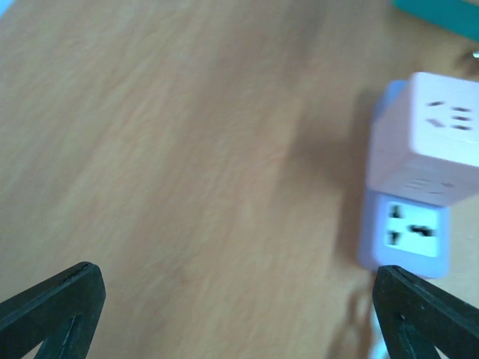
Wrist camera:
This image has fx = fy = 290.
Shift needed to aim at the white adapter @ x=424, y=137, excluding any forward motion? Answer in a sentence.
The planar move that aligns the end effector with the white adapter @ x=424, y=137 is 102 mm right and 21 mm up.
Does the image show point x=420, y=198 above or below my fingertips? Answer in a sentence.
Point x=420, y=198 appears above the fingertips in the image.
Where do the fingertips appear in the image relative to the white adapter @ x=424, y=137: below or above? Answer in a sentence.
The fingertips appear below the white adapter @ x=424, y=137 in the image.
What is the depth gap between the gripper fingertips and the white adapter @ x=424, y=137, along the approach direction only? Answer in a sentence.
Ignoring sideways offset, the white adapter @ x=424, y=137 is ahead of the fingertips along the tool axis by 85 mm.
